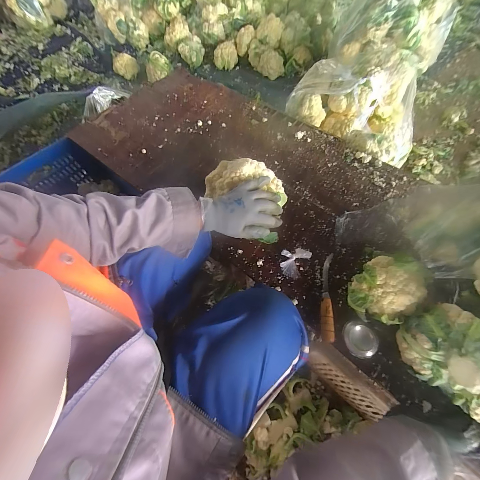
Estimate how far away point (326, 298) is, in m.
0.50
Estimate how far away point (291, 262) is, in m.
0.54
